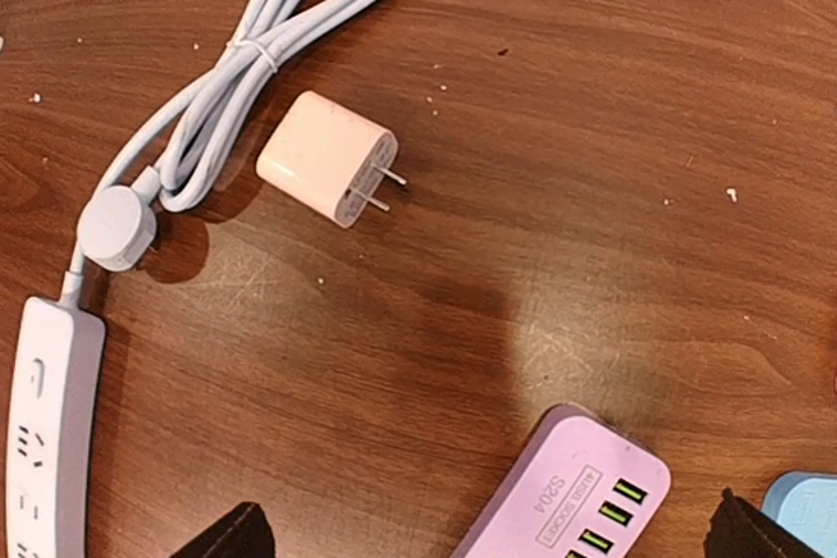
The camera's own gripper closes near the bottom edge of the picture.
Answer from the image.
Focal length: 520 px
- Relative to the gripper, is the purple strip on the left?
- no
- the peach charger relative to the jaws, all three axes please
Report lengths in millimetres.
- left by 61 millimeters, up by 48 millimeters, forward by 129 millimeters
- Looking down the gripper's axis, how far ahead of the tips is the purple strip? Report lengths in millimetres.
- 48 millimeters
